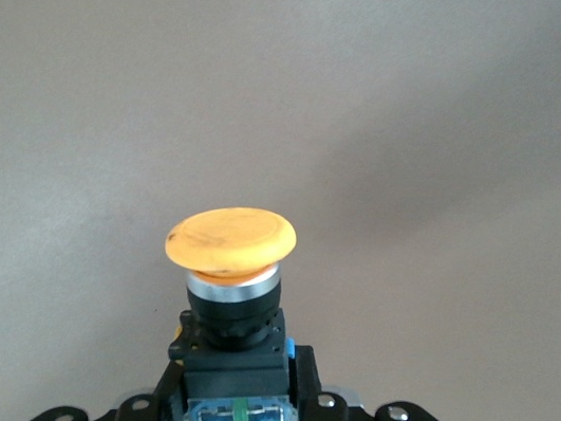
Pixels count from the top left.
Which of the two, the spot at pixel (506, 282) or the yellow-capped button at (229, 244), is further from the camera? The spot at pixel (506, 282)
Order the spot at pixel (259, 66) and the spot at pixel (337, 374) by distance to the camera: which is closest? The spot at pixel (259, 66)
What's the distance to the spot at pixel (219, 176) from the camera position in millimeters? Roughly 242 mm
